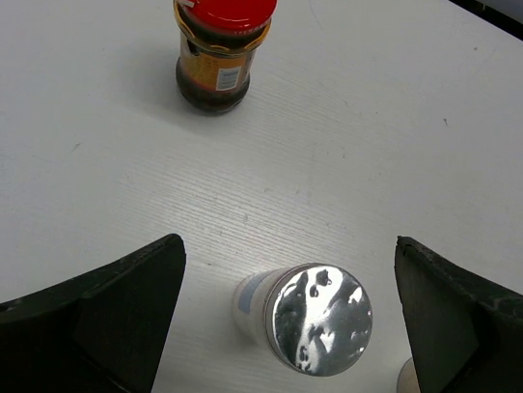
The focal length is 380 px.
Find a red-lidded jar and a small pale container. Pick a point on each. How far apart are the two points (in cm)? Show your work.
Red-lidded jar: pixel (224, 5), depth: about 23.3 cm
Small pale container: pixel (307, 311), depth: about 19.4 cm
Offset in the image plane: about 18.5 cm
Depth offset = 23.3 - 19.4 = 3.9 cm
Total distance = sqrt(offset in the image plane^2 + depth offset^2) = sqrt(18.5^2 + 3.9^2) = 18.9 cm
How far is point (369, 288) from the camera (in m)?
0.368
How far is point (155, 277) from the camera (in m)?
0.121
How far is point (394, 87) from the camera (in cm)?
42.6
